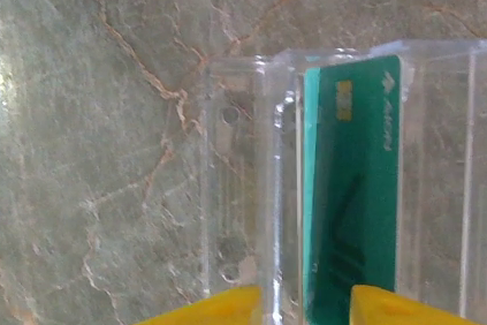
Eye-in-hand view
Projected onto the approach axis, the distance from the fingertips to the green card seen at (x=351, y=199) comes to 3 centimetres.
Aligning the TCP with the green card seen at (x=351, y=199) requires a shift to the right.
